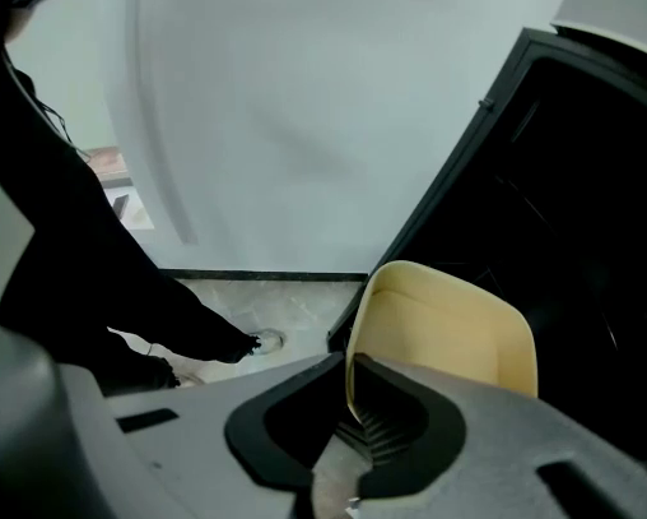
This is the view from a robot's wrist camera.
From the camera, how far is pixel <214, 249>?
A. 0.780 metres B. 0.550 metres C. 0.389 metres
A
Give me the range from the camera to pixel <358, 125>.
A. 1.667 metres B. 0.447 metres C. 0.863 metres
B
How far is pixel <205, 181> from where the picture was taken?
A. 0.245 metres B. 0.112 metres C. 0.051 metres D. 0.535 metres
D
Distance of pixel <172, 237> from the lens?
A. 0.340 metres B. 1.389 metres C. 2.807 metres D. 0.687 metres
D
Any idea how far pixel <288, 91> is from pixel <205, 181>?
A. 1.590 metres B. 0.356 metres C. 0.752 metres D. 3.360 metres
B
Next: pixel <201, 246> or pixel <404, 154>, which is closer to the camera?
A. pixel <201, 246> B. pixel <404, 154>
B
